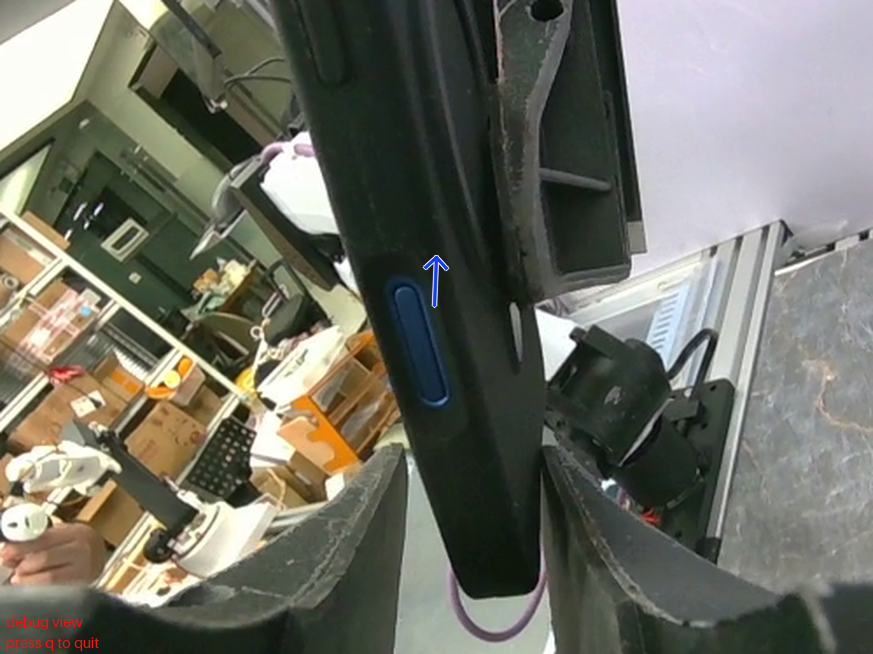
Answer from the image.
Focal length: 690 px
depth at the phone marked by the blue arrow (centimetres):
8
